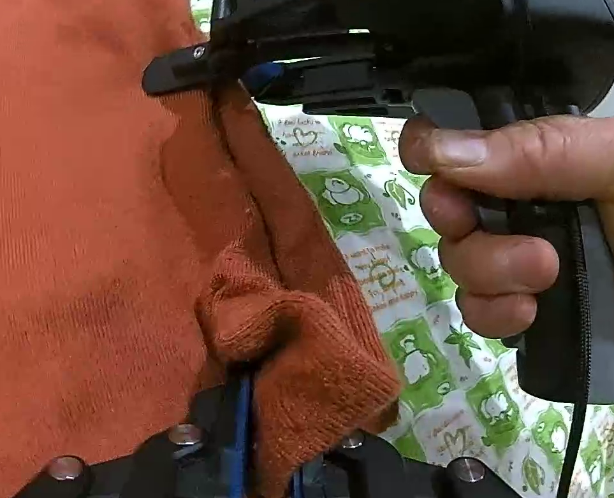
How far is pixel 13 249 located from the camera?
0.334ft

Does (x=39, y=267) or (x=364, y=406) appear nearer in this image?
(x=364, y=406)

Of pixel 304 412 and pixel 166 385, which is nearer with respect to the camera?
pixel 304 412

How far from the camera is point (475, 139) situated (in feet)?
0.310

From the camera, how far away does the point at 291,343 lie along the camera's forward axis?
95 mm

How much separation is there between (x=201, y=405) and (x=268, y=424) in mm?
19

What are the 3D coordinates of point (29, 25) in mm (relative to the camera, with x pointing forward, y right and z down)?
(139, -137, -117)

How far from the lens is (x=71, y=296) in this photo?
0.107 metres

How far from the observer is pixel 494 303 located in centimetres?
10.8

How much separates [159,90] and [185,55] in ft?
0.067

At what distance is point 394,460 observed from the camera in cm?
7.1

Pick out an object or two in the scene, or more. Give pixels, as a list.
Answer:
- green-and-white patterned bed sheet (442, 341)

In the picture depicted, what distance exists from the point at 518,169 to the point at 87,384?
136 millimetres

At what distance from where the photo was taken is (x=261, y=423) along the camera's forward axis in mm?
87

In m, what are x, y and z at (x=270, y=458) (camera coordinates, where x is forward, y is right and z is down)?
(0.080, -0.007, 0.047)

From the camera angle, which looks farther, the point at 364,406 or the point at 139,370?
the point at 139,370

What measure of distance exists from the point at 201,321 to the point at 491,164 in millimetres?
98

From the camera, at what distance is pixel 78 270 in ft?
0.366
